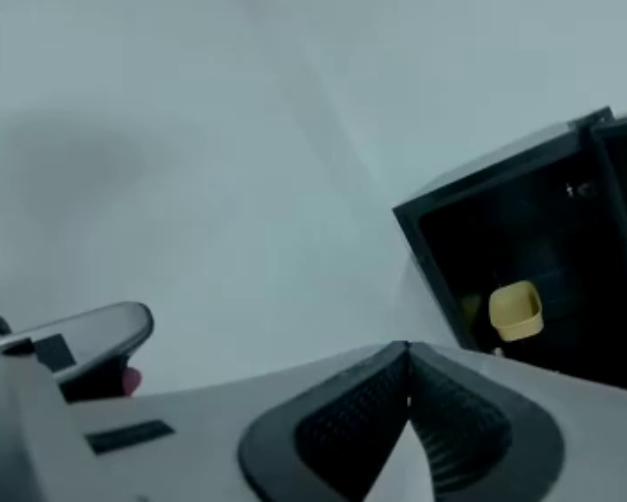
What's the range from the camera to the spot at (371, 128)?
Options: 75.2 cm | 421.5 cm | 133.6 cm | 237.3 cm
75.2 cm
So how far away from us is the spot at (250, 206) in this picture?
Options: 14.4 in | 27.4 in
27.4 in
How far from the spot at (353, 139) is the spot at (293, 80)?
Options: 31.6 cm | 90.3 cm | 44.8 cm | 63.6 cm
31.6 cm
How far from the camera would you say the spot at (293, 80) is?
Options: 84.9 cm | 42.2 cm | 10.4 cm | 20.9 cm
84.9 cm
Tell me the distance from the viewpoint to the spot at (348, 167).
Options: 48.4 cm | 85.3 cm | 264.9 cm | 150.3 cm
85.3 cm
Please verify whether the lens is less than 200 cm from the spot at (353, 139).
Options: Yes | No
Yes
